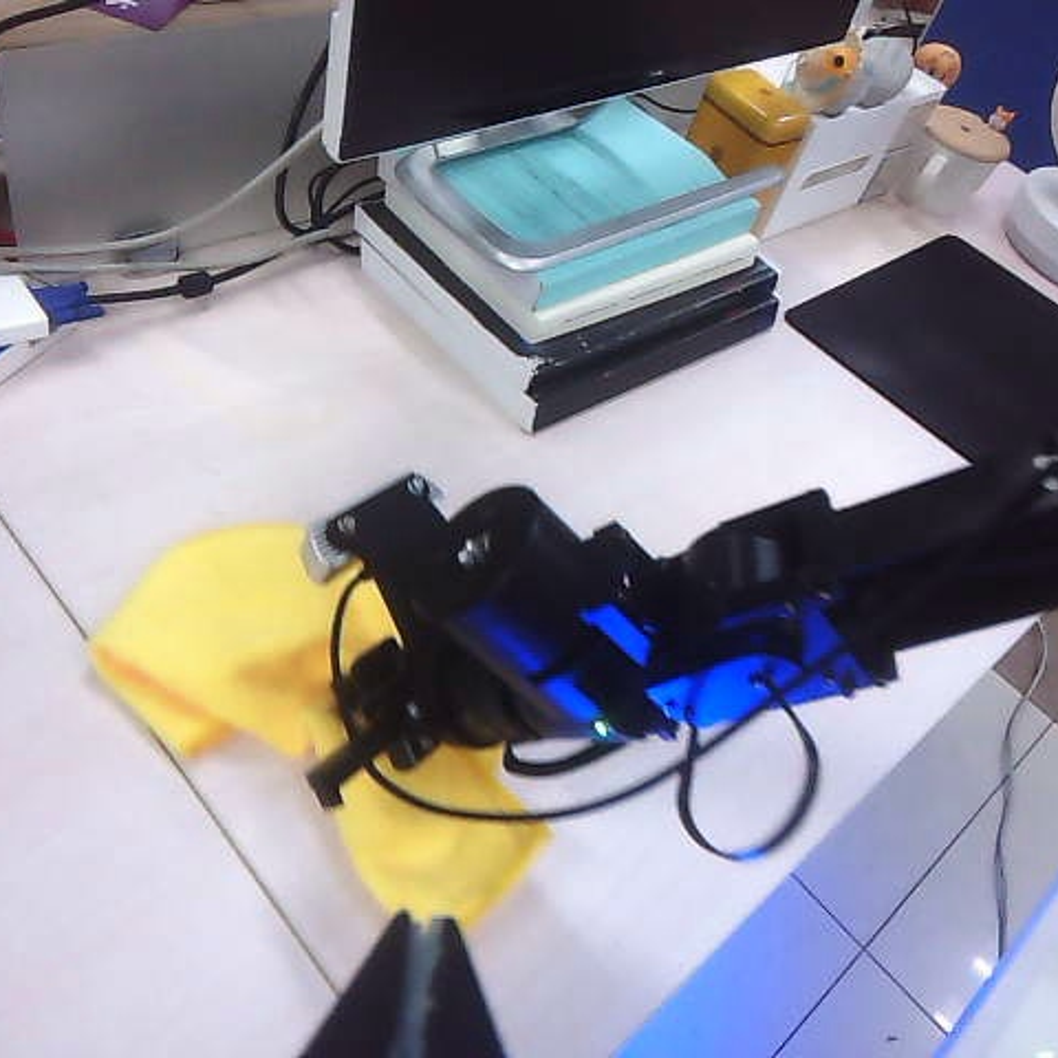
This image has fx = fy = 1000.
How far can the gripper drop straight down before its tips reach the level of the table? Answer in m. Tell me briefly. The drop is 0.381 m.
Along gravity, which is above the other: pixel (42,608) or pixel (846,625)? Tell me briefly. Pixel (846,625) is higher.
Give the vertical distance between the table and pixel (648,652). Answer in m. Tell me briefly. Its height is 0.191 m.
